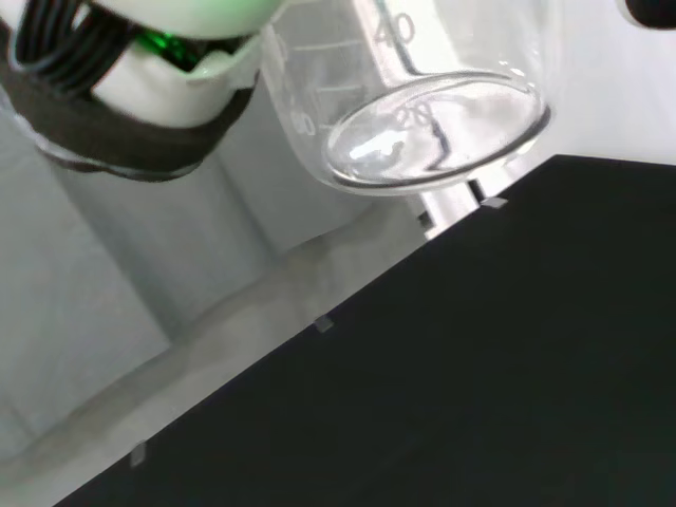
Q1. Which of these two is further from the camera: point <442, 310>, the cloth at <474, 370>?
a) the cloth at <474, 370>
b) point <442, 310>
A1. b) point <442, 310>

